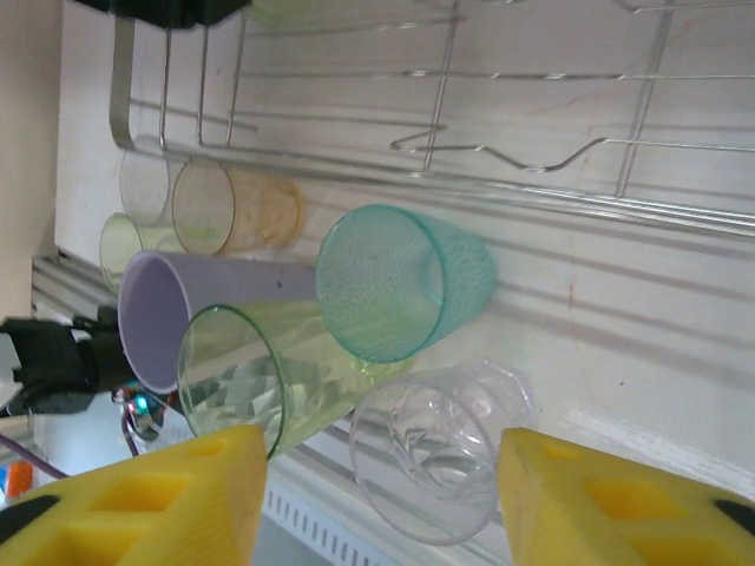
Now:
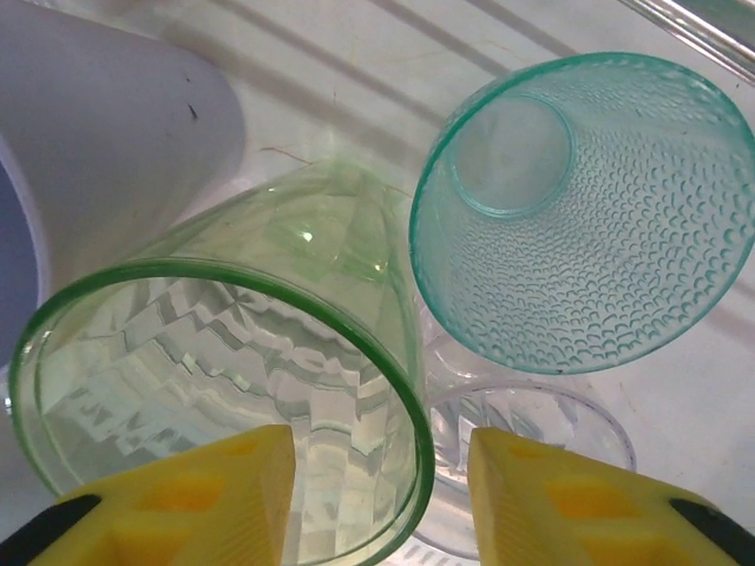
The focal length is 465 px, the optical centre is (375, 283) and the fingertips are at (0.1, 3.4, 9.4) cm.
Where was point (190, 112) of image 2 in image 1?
[277, 284]
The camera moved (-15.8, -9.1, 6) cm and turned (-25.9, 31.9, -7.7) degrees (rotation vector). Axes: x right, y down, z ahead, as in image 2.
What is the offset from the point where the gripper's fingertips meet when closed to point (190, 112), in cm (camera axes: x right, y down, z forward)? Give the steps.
Same point in image 1: (277, 284)
Lens distortion: small
With the camera's turn undone = (277, 284) rotated by (25.9, -31.9, 7.7) degrees = (-102, -41)
Disparity in x = -102 - 190 = -292 px
Pixels from centre = -102 - 375 = -477 px
Depth = (focal length * move right - pixels from centre * move ahead) / disparity = (465 * (-15.8) - (-477) * 6) / (-292) = (-7347 - (-2862)) / (-292) = -4485 / (-292) = 15.4 cm
Right of the camera = (x - centre x) * depth / focal length = (190 - 375) * 15.4 / 465 = -6.1 cm
Down from the camera = (y - centre y) * depth / focal length = (112 - 283) * 15.4 / 465 = -5.7 cm
Offset = (right, down, depth) - fingertips = (-6.1, -5.7, 15.4) - (0.1, 3.4, 9.4) = (-6.2, -9.1, 6.0) cm
Between the fingers? no
